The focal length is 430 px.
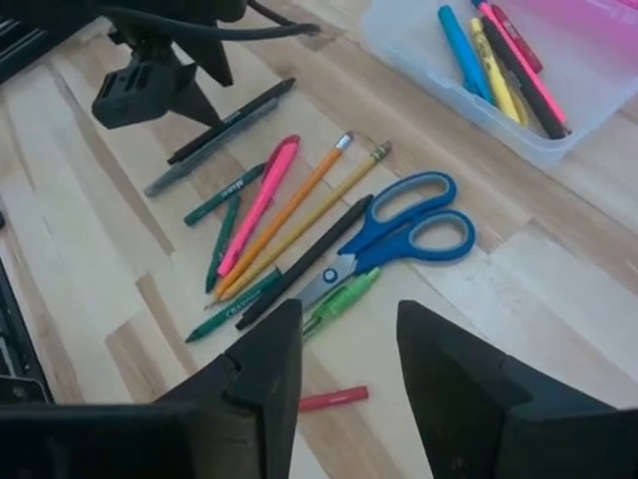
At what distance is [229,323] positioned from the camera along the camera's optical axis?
1.061 ft

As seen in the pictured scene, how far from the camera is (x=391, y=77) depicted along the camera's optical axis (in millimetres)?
397

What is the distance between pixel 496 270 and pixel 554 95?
0.522ft

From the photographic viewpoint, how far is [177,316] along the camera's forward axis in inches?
13.24

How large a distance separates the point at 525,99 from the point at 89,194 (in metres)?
0.401

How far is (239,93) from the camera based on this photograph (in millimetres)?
431

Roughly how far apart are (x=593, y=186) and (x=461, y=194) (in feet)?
0.297

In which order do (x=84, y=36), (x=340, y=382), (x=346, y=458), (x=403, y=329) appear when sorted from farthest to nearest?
(x=84, y=36) → (x=340, y=382) → (x=346, y=458) → (x=403, y=329)

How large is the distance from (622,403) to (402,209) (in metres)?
0.183

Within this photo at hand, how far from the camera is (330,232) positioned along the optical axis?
33.4 cm

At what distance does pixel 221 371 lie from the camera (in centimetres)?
6.7

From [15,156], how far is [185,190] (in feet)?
0.759

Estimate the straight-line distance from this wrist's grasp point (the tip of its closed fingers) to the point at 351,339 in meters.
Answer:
0.198

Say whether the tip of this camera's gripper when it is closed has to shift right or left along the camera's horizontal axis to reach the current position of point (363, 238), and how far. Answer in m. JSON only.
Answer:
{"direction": "right", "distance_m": 0.025}

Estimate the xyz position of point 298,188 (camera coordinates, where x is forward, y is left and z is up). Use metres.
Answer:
(0.365, 0.018, 0.043)

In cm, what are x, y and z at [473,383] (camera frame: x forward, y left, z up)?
(6.6, -2.4, -2.2)

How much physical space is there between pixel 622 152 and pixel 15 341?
1.663 ft

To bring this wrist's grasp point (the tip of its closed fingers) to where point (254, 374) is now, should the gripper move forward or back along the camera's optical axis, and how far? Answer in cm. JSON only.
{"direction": "back", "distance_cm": 4.3}

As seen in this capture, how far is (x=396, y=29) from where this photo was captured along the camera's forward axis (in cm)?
41.5

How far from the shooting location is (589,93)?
0.340 meters

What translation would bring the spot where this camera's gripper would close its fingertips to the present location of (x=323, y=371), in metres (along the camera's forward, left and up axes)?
(0.185, 0.005, -0.071)

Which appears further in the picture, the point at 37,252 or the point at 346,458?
the point at 37,252

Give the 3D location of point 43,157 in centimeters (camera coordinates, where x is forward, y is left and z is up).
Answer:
(45.3, 29.6, 8.8)

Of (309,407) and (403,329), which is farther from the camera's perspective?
(309,407)

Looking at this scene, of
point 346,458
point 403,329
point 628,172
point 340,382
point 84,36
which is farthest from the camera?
point 84,36

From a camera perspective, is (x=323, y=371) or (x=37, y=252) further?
(x=37, y=252)

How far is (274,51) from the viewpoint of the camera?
447 mm
